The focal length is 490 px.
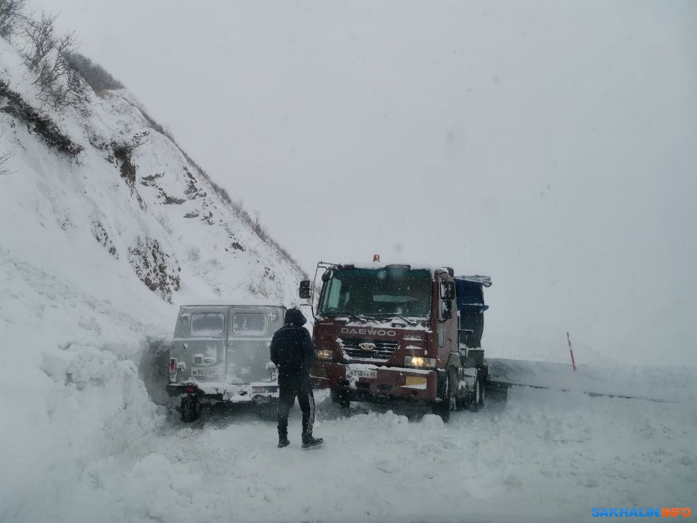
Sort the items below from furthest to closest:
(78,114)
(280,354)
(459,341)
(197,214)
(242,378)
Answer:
1. (197,214)
2. (78,114)
3. (459,341)
4. (242,378)
5. (280,354)

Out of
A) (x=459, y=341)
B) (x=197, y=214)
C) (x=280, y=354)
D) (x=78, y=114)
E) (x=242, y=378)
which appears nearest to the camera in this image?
(x=280, y=354)

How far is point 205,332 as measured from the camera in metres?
8.99

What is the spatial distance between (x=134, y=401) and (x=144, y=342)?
2.37 metres

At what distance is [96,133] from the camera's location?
643 inches

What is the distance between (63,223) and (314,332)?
279 inches

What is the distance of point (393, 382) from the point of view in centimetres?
820

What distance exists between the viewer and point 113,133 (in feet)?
59.2

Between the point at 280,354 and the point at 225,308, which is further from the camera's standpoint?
the point at 225,308

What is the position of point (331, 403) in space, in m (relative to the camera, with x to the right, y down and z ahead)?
(-0.34, 2.89, 10.04)

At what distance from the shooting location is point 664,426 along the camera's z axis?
7438 millimetres

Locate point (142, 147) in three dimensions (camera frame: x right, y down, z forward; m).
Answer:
(-12.77, -7.08, 30.52)

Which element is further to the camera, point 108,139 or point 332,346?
point 108,139

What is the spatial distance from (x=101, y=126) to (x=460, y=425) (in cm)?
1590

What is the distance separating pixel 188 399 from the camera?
334 inches

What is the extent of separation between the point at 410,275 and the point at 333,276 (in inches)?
58.0

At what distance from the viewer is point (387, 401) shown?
337 inches

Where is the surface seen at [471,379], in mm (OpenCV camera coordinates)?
(2593, 2471, 10336)

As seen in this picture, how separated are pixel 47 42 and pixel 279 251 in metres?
27.4

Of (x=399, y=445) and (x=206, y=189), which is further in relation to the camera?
(x=206, y=189)

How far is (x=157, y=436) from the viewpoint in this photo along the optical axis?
24.3ft

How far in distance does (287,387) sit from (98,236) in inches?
363

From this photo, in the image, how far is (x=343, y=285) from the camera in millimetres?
9172
